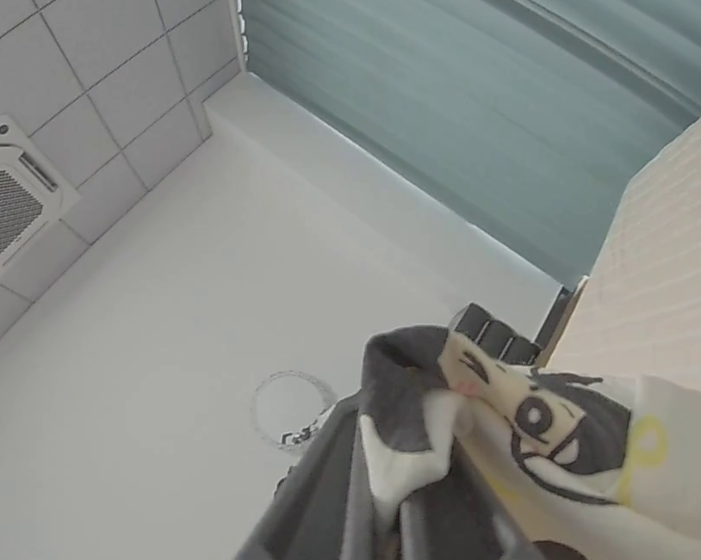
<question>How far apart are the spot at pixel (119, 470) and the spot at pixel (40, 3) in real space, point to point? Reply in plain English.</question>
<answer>Just about 2.74 m.</answer>
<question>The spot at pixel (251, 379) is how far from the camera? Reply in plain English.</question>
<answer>Somewhere near 2.94 m.</answer>
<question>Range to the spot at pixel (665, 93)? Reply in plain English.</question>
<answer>It's 1.32 m away.</answer>
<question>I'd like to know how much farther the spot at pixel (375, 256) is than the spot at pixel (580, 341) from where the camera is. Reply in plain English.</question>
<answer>1.93 m behind.</answer>
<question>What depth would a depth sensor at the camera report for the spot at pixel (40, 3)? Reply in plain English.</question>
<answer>Looks like 1.53 m.</answer>
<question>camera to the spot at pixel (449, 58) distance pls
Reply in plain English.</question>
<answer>1.88 m from the camera.</answer>
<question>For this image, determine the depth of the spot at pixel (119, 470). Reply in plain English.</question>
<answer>About 2.72 m from the camera.</answer>
